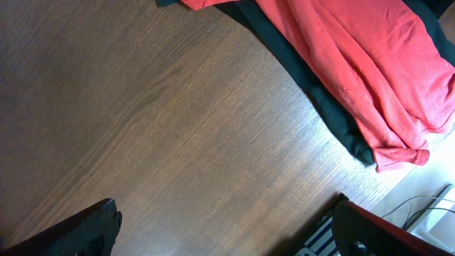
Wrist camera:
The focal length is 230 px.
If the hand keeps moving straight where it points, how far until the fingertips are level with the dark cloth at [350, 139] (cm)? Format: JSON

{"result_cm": 24.4}

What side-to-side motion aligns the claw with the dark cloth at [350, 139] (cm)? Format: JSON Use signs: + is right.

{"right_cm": 19.0}

